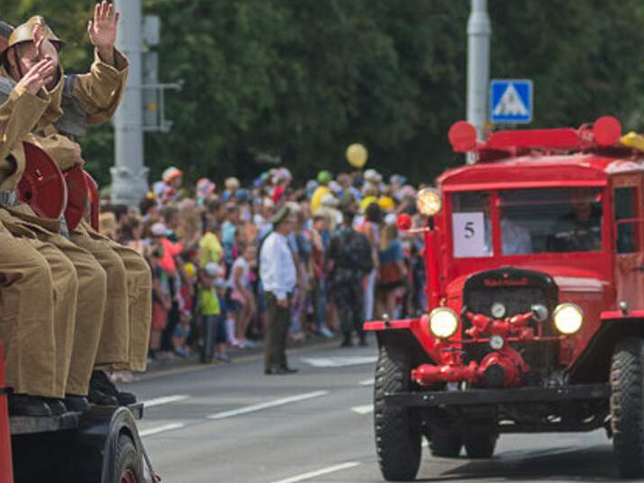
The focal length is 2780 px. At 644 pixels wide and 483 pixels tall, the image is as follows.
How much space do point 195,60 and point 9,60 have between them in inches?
1632

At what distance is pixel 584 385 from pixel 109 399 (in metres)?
8.61

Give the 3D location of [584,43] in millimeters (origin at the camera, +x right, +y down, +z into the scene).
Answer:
(6880, -5203, 73327)

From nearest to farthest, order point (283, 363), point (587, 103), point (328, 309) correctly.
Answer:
point (283, 363)
point (328, 309)
point (587, 103)

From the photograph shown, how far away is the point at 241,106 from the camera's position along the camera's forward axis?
56103 millimetres

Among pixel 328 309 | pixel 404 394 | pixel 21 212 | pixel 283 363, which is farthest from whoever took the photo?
pixel 328 309

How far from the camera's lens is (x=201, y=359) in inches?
1422

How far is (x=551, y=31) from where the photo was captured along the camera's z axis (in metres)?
72.7

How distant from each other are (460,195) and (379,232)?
56.6 feet

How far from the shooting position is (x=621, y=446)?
68.3ft

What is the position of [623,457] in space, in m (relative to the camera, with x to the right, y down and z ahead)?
(2.25, 1.62, 20.90)

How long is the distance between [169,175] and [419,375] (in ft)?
51.8

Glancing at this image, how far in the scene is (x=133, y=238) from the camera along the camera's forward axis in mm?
31512

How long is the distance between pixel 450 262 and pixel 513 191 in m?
0.79

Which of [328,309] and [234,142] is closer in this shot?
[328,309]

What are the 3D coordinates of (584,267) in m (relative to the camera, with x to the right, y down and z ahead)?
(2.06, 0.21, 22.00)

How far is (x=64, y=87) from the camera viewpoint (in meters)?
12.7

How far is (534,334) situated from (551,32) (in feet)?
171

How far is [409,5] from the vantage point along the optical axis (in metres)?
66.9

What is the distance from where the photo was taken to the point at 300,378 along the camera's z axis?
33186mm

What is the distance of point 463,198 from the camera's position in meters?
22.3

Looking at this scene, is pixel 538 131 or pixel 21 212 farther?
pixel 538 131

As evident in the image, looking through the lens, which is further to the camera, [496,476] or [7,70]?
[496,476]
